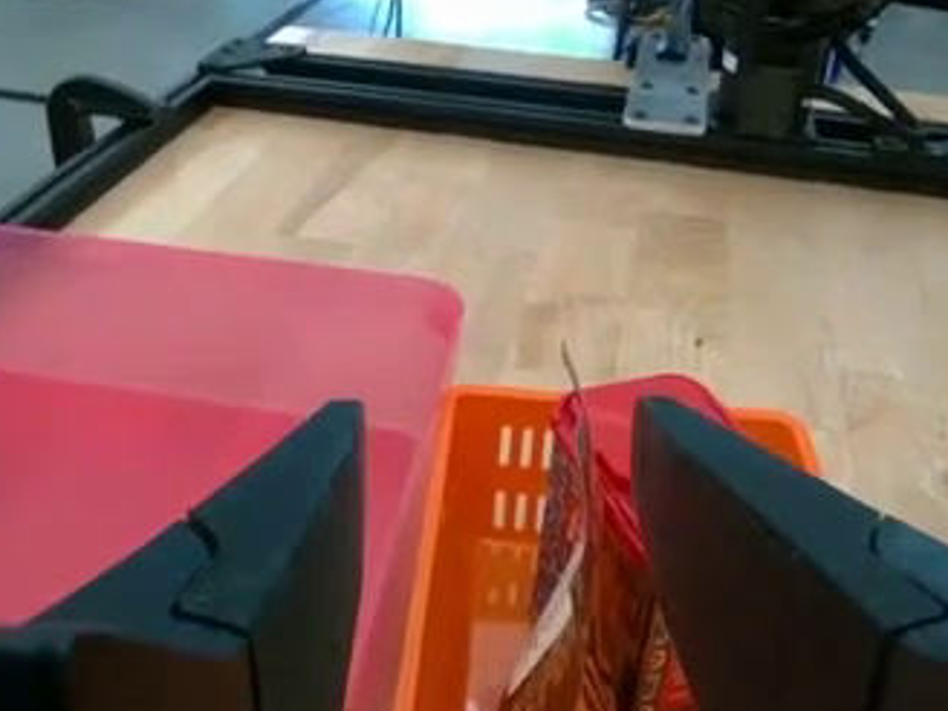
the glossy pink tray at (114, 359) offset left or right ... 13.3 cm left
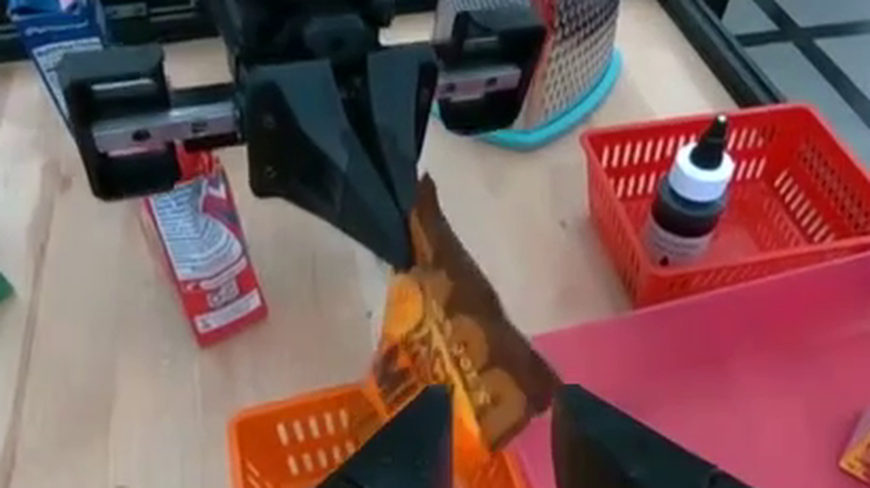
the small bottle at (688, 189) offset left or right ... 11.3 cm right
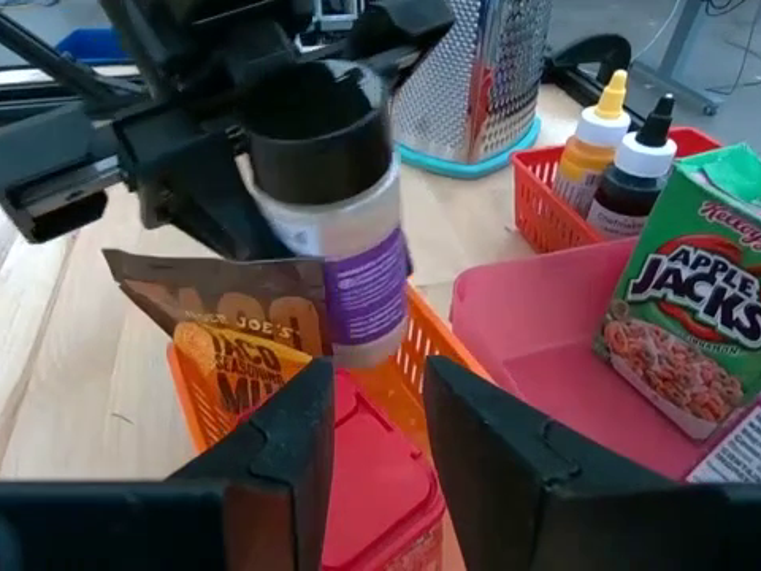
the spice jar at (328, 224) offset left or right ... 1.0 cm left
